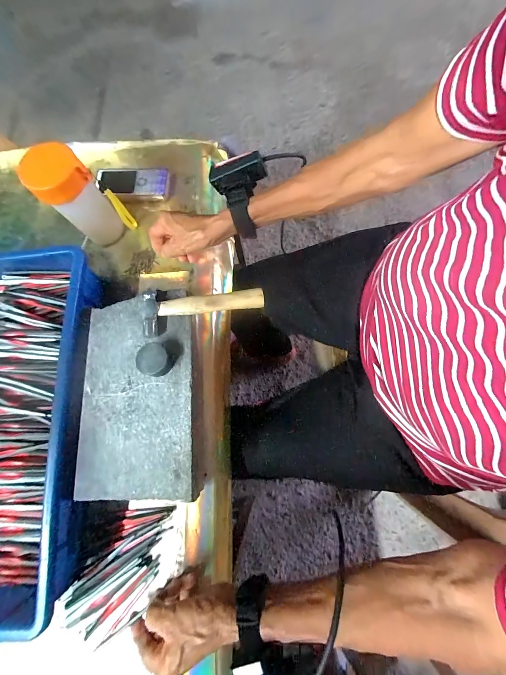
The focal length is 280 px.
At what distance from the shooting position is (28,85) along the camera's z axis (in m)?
1.111

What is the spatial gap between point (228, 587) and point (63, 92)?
171.3cm

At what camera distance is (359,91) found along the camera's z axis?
1087mm

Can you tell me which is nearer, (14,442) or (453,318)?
(453,318)

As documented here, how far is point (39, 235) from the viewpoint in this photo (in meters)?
0.465

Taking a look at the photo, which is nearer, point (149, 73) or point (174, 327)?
point (174, 327)

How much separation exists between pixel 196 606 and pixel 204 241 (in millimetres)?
395

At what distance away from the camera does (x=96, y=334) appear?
0.360 meters

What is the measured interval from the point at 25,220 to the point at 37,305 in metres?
0.202

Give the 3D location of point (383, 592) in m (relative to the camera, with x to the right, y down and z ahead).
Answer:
(0.106, 0.207, 0.228)

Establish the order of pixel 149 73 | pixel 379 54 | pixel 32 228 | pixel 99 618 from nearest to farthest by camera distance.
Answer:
pixel 99 618, pixel 32 228, pixel 379 54, pixel 149 73

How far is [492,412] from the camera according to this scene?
0.657 ft

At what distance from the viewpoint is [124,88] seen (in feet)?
3.854

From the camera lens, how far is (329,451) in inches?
17.05

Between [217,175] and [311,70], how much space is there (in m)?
1.232

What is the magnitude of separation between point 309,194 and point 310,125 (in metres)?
1.028

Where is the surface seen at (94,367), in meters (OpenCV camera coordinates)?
(-0.196, 0.037, 0.349)

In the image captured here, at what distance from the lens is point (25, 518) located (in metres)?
0.326

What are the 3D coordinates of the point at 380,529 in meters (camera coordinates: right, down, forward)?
(0.350, 0.528, 0.774)

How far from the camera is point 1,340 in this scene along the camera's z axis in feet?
1.164

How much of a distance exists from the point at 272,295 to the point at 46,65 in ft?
5.127

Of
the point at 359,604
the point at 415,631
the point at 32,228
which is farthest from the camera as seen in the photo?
the point at 32,228

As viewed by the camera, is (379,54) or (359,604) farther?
(379,54)
